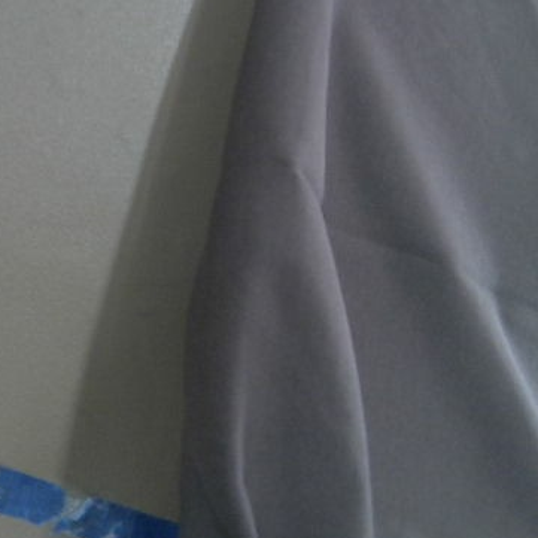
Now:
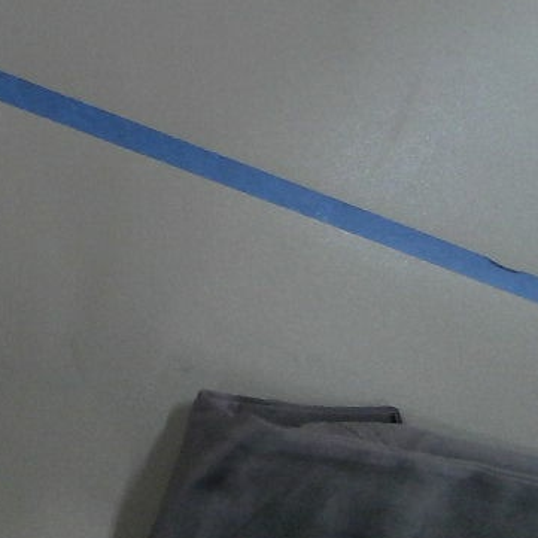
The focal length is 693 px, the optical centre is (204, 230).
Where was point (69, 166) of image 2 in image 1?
out of view
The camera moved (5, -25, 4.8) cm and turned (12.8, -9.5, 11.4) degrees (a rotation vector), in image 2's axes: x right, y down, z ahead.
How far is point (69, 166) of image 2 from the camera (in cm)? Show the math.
In image 1: out of view, so can't triangulate
Estimated depth: about 22.3 cm
